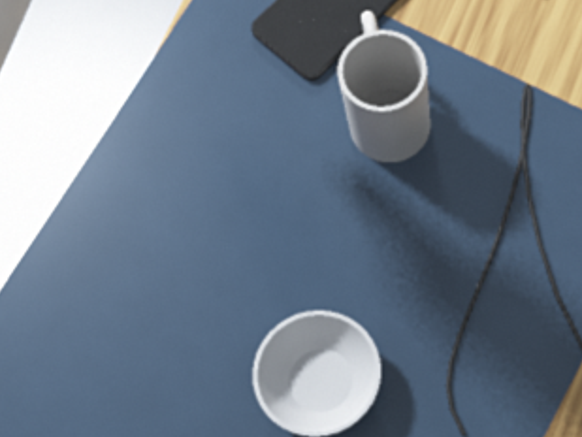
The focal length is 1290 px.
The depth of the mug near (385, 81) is 1048 mm.
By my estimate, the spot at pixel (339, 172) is 1049 mm from the camera.
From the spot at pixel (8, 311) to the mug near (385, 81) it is 348 mm.
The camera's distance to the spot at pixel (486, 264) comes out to 1003 mm.
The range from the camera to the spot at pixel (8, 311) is 1046 mm.
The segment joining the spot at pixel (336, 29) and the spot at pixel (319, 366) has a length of 286 mm.
